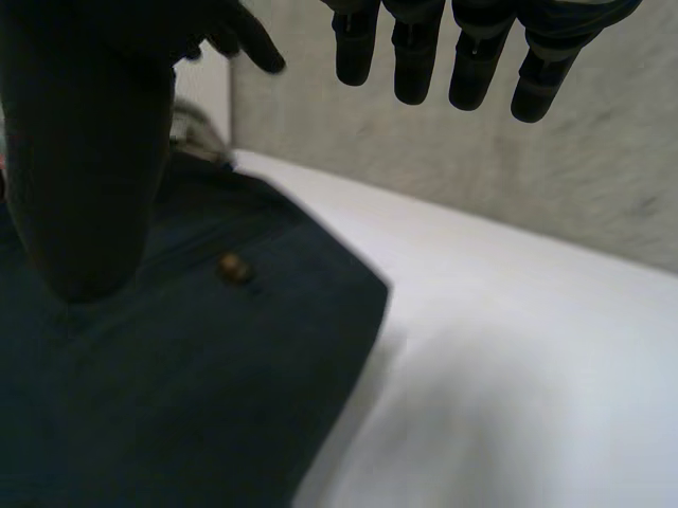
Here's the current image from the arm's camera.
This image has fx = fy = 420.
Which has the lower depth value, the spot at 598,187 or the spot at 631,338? the spot at 631,338
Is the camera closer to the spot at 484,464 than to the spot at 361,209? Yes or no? yes
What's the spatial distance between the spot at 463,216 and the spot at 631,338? approx. 0.314 m
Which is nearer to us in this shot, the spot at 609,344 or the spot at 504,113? the spot at 609,344
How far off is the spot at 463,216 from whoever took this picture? approx. 0.635 m
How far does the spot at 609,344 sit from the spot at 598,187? approx. 0.273 m
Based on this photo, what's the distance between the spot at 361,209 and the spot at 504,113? approx. 0.239 m
